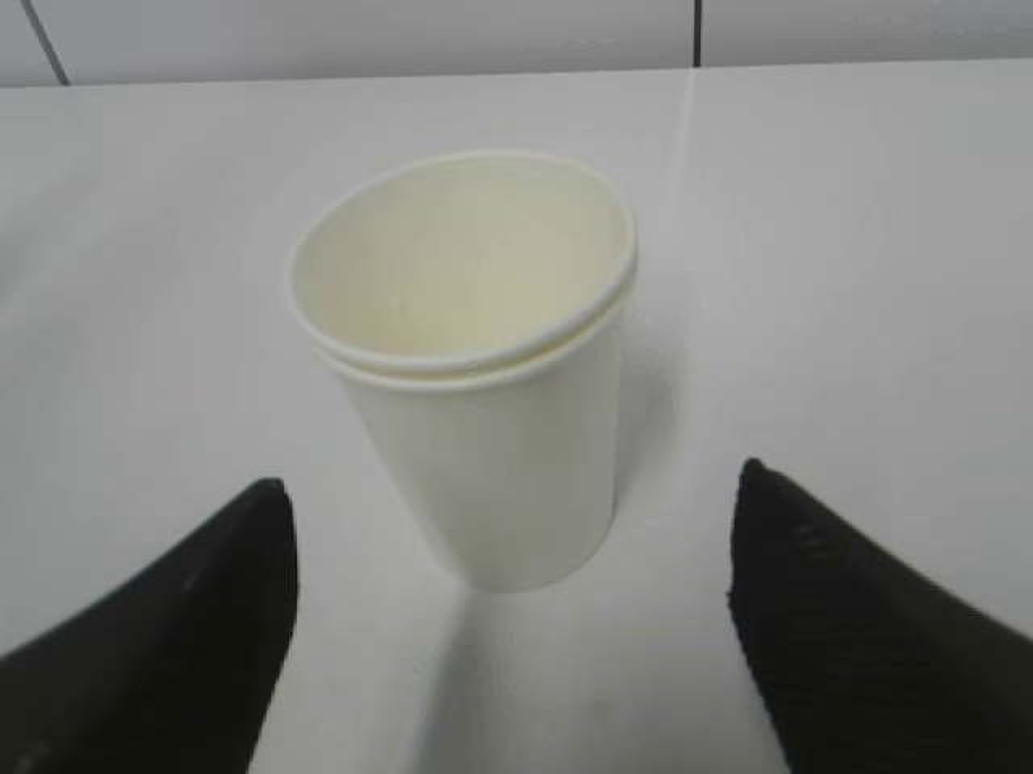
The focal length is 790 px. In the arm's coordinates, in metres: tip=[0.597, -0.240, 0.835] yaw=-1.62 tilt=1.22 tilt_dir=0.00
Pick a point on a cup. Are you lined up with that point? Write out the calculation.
Cup: pixel (476, 371)
Spot straight below the gripper: (549, 725)
Error right in the picture ≈ -0.006 m
Error up in the picture ≈ 0.033 m
Picture right, in the arm's axes = (cos(yaw), sin(yaw)) = (cos(-1.62), sin(-1.62)) = (-0.049, -0.999)
Picture up, in the arm's axes = (-sin(yaw), cos(yaw)) = (0.999, -0.049)
Move = error right × picture right + error up × picture up = -0.006 × (-0.049, -0.999) + 0.033 × (0.999, -0.049) = (0.033, 0.004) m
Target = tip + move = (0.597, -0.240) + (0.033, 0.004) = (0.630, -0.236) m
Distance to move = √(0.033² + 0.004²) = 0.033 m
Lined up (within 0.02 m)? 0.033 ≥ 0.02, so no
